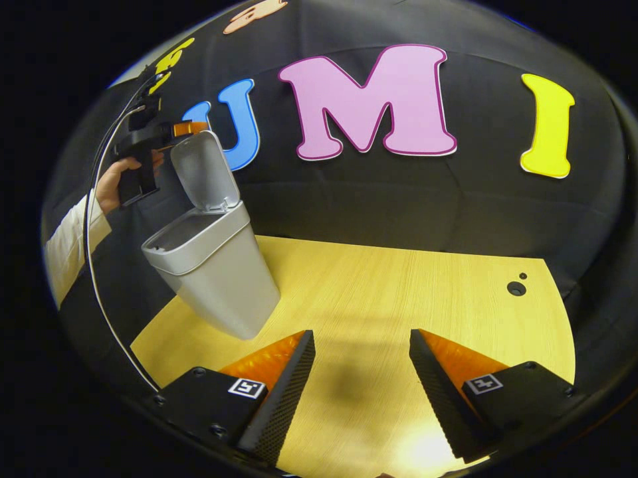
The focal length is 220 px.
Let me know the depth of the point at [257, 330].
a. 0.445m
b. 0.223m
a
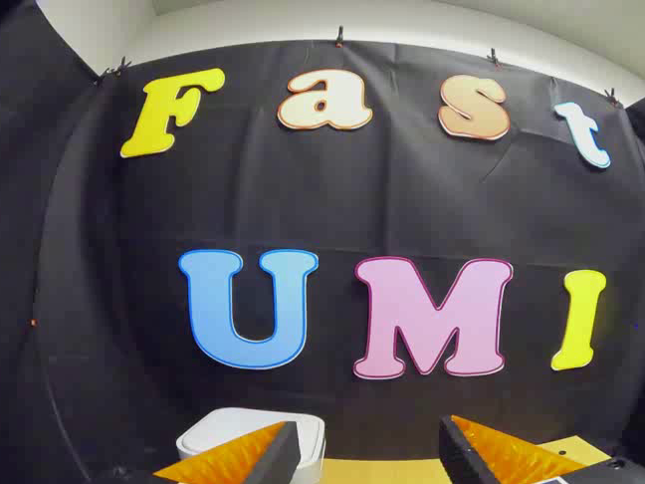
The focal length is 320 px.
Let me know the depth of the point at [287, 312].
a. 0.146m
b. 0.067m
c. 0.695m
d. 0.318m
c
